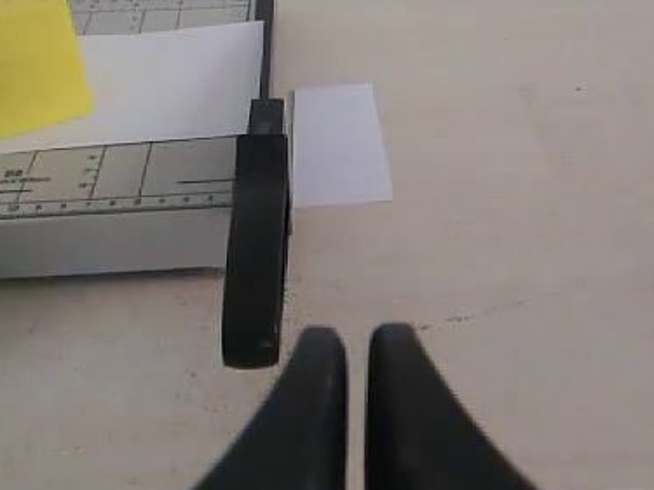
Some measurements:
**Give me the depth of the spot at x=642, y=25. Roughly is fine.**
Around 0.52 m.

**Give me the depth of the spot at x=386, y=91. Roughly is fine.**
Around 0.48 m.

**Give me the depth of the spot at x=47, y=449. Roughly is fine.**
Around 0.32 m.

**Give me the depth of the spot at x=524, y=77. Roughly is fine.**
Around 0.48 m.

**Give me the depth of the spot at x=375, y=435. Roughly is fine.**
Around 0.11 m.

**Give me the depth of the spot at x=70, y=347. Roughly is fine.**
Around 0.35 m.

**is the spot at x=89, y=34 closer than 0.2 m to the camera**
Nope.

**How much distance lies between the spot at x=70, y=347 and the spot at x=375, y=435, point to point? Roughly is fine.**
Around 0.27 m.

